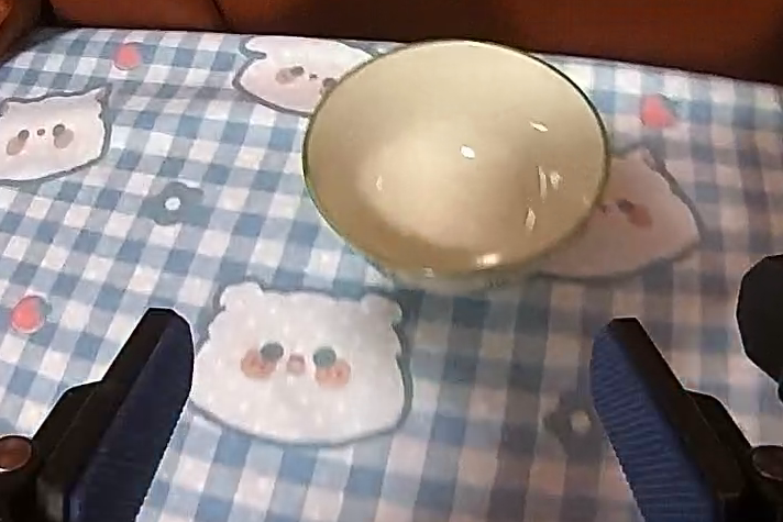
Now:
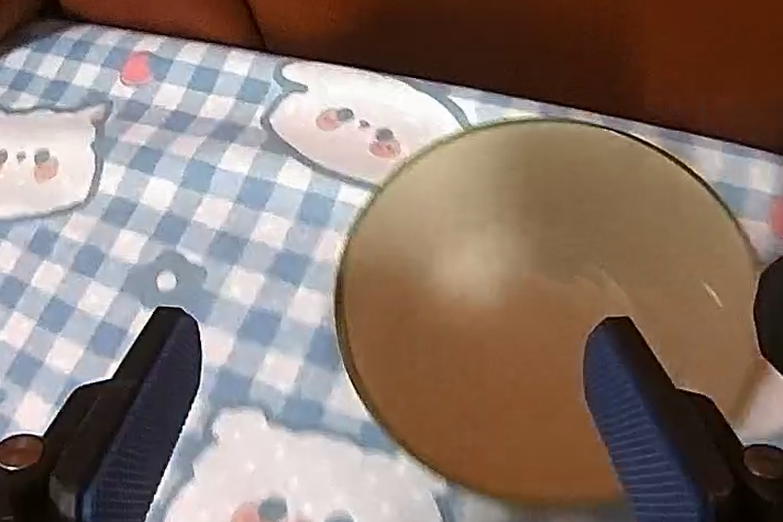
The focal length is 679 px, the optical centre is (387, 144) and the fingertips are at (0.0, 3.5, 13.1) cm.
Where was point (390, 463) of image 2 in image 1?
[357, 305]
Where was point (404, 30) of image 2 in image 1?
[339, 3]
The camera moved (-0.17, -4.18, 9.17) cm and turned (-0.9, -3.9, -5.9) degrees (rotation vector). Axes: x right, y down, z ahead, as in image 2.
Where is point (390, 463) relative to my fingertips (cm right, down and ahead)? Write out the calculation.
Same point in image 1: (357, 305)
Lens distortion: too large to triangulate
Depth by eye ≈ 21.9 cm
Right of the camera ≈ 0.1 cm
Down from the camera ≈ 11.2 cm
Offset = (right, down, depth) − fingertips = (0.1, 11.2, 21.9) − (0.0, 3.5, 13.1) = (0.1, 7.7, 8.8) cm
Between the fingers? no
